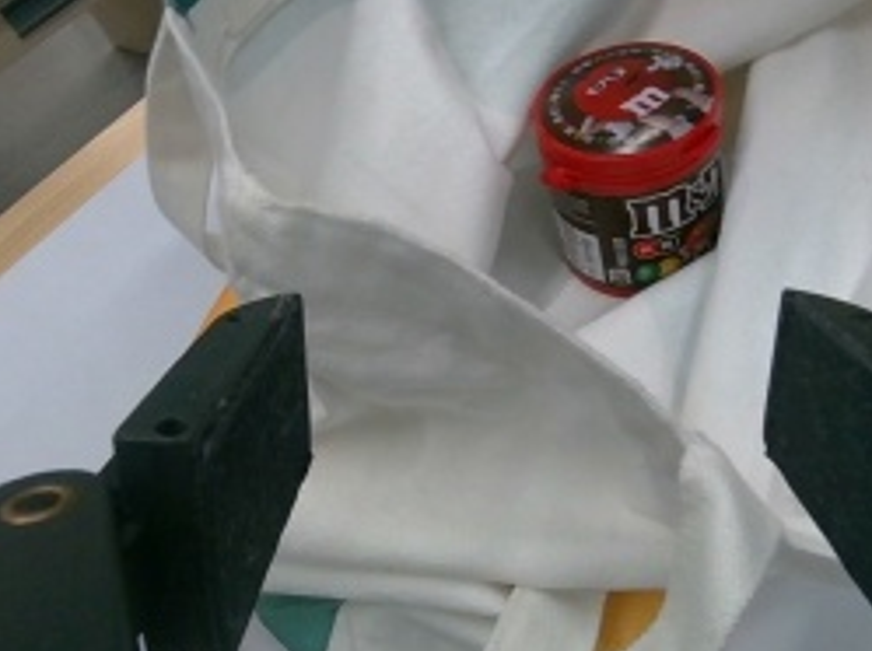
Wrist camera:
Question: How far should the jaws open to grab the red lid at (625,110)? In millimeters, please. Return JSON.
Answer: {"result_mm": 62}

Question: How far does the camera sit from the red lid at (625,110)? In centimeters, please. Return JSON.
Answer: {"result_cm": 25.3}

